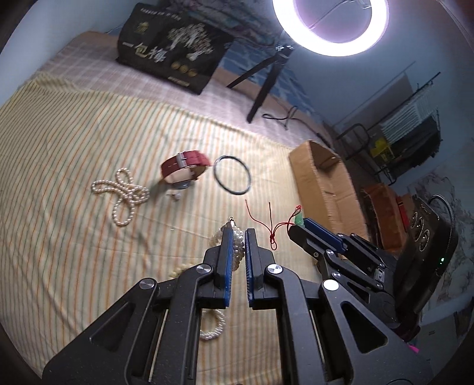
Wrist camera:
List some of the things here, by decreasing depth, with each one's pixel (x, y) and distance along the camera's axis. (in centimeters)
1. cardboard box: [327, 194], 42.5 cm
2. black tripod: [281, 57], 31.3 cm
3. red strap watch: [178, 165], 19.4 cm
4. pearl necklace: [133, 195], 19.1 cm
5. pearl necklace: [219, 316], 18.0 cm

